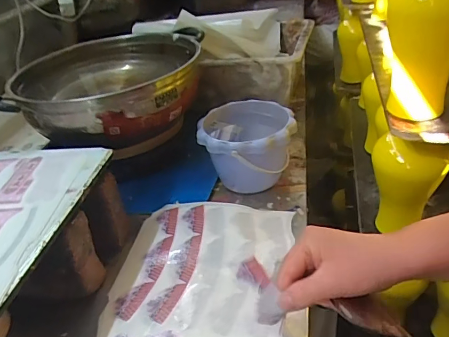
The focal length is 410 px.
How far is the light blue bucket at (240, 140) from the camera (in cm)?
69.1
